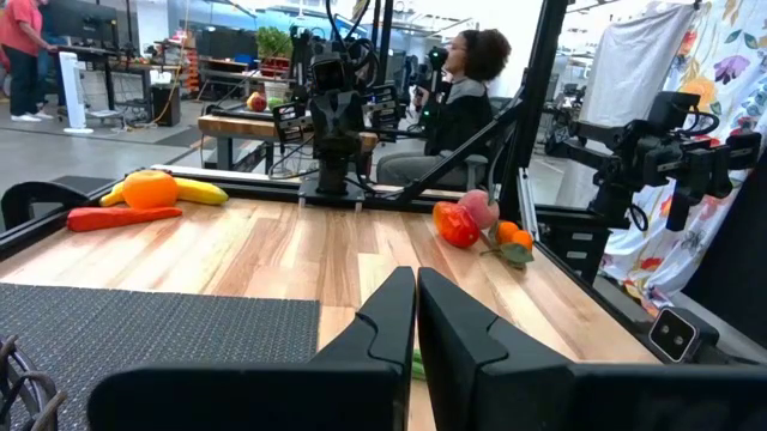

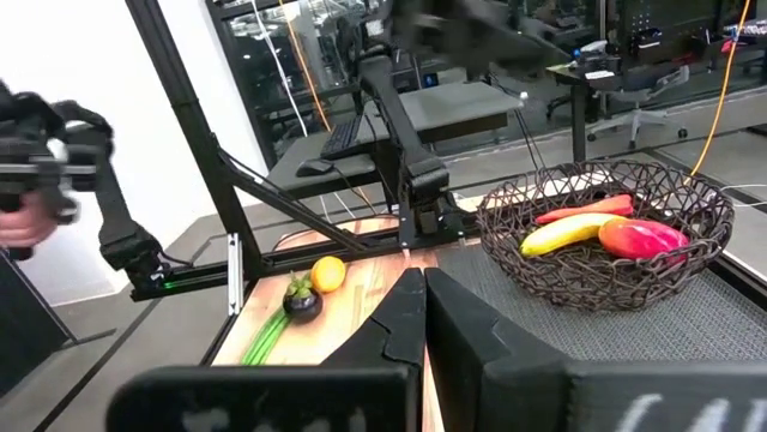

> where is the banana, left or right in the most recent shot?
Right
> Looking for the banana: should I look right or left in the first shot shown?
Left
